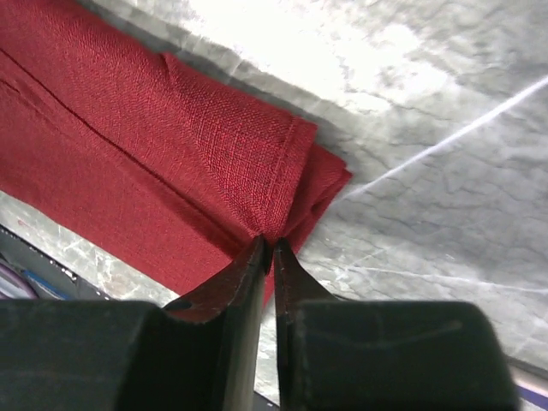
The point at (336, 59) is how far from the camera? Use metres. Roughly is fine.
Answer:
The depth is 0.12 m.
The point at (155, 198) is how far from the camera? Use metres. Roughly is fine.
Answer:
The depth is 0.20 m.
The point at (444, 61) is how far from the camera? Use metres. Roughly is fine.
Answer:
The depth is 0.11 m.
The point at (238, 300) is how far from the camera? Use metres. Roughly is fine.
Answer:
The depth is 0.08 m.
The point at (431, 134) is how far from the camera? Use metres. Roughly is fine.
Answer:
The depth is 0.12 m.
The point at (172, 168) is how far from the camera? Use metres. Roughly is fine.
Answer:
The depth is 0.18 m.
